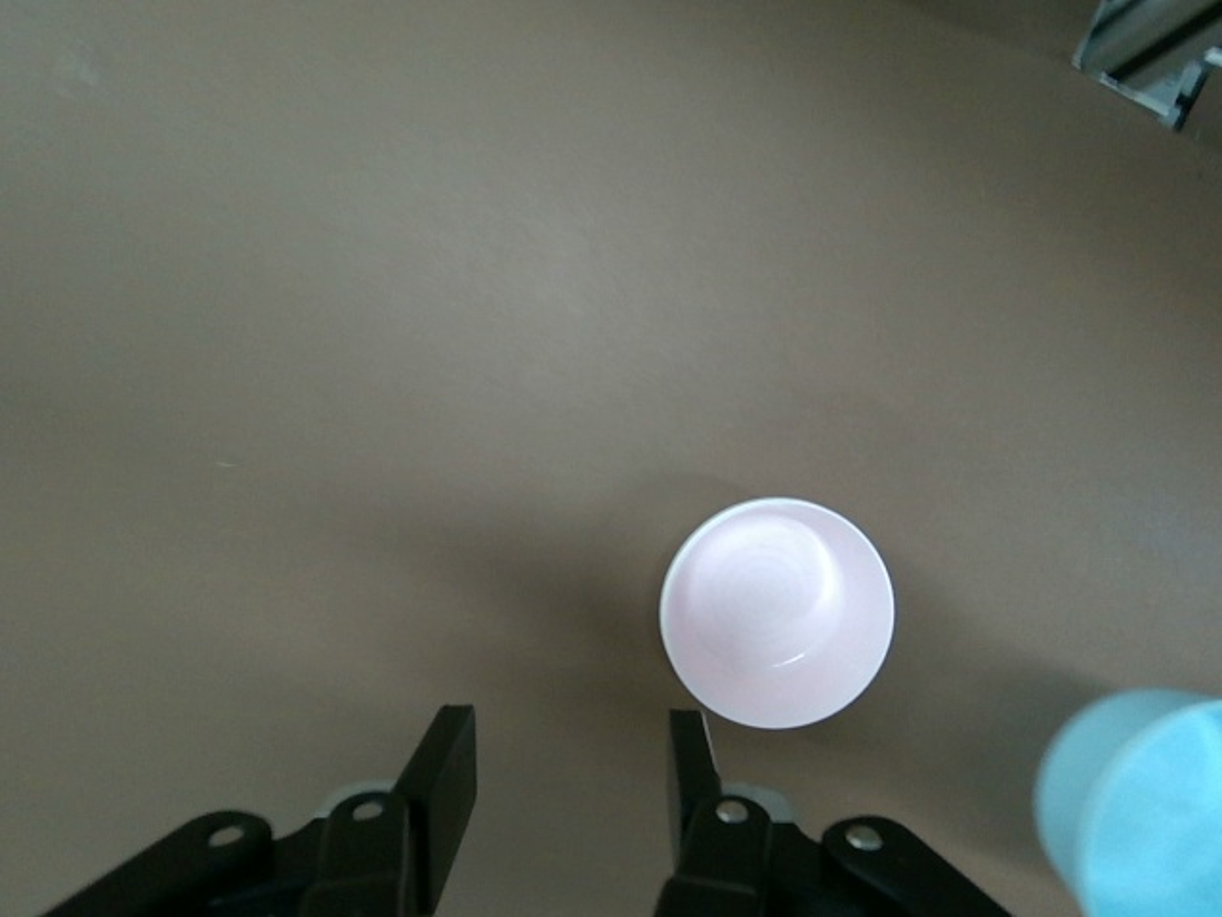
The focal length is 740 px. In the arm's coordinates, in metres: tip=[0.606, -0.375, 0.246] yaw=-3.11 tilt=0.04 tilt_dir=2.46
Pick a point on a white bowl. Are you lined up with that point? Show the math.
White bowl: pixel (778, 602)
Where the gripper would land: (586, 527)
Gap right in the image ≈ 0.105 m
Gap up in the image ≈ -0.042 m
Image right, in the arm's axes = (cos(yaw), sin(yaw)) = (cos(-3.11), sin(-3.11)) = (-1.000, -0.032)
Image up, in the arm's axes = (-sin(yaw), cos(yaw)) = (0.032, -1.000)
Move = gap right × image right + gap up × image up = 0.105 × (-1.000, -0.032) + (-0.042) × (0.032, -1.000) = (-0.106, 0.039) m
Goal = tip + move = (0.606, -0.375) + (-0.106, 0.039) = (0.500, -0.336) m
Length of the move = √((-0.106)² + 0.039²) = 0.113 m
Lined up (within 0.02 m)? 0.113 ≥ 0.02, so no
